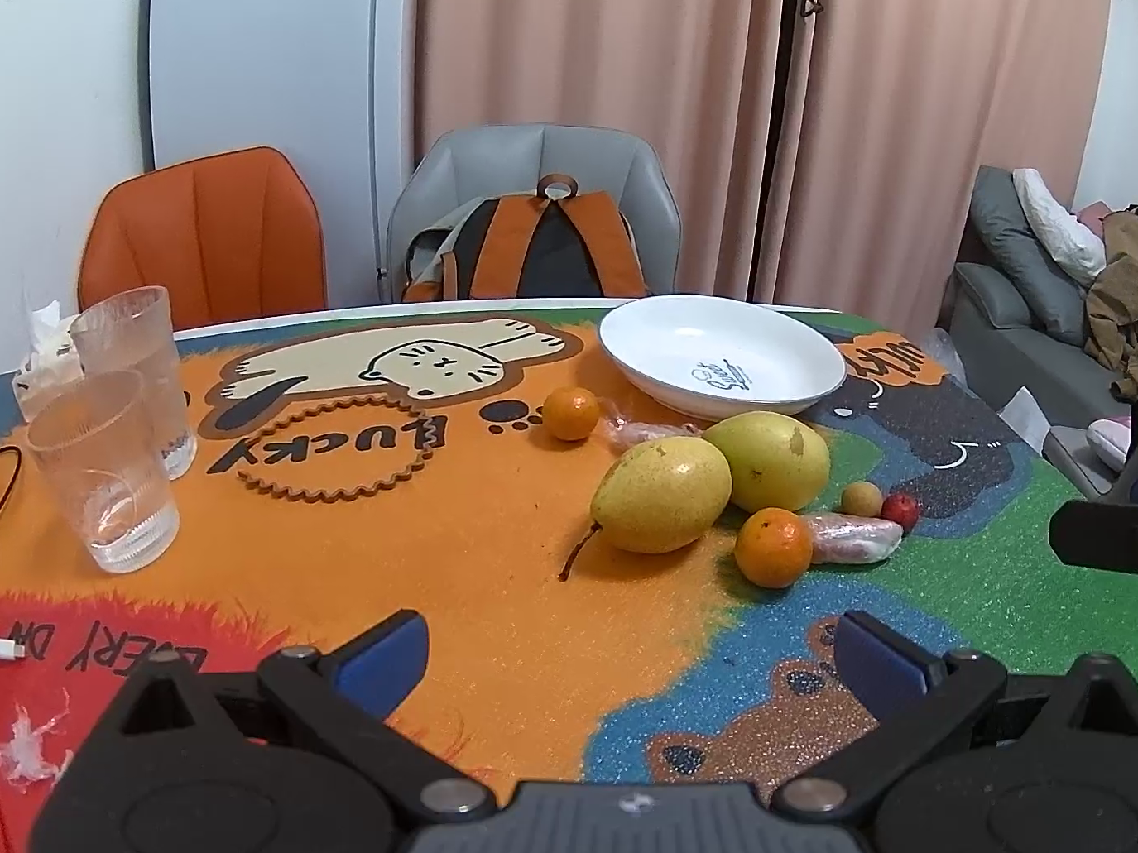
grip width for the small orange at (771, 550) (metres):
0.042
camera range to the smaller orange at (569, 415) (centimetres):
41.6
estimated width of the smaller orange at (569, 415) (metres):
0.041
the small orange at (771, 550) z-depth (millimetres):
317
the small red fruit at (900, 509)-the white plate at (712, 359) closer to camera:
small red fruit
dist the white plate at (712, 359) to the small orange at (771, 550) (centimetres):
27.3
